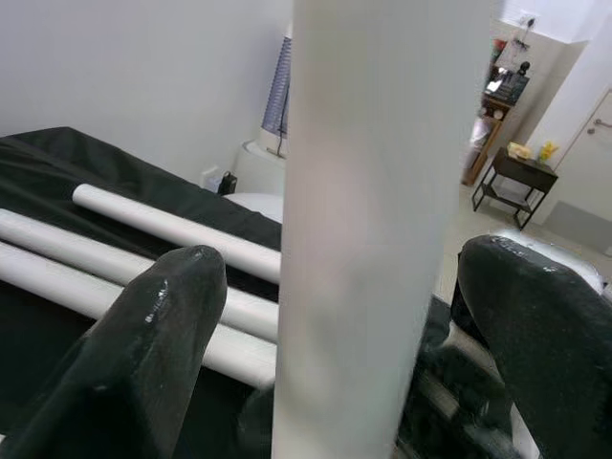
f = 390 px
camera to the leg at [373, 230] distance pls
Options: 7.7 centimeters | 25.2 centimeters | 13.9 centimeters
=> 7.7 centimeters
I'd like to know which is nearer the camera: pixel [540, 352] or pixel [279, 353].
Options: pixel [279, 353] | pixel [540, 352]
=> pixel [540, 352]
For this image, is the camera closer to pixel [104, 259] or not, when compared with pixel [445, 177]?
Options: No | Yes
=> No
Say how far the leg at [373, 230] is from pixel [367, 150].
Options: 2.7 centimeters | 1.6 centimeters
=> 1.6 centimeters
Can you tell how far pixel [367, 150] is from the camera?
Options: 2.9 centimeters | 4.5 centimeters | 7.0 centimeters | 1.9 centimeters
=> 7.0 centimeters
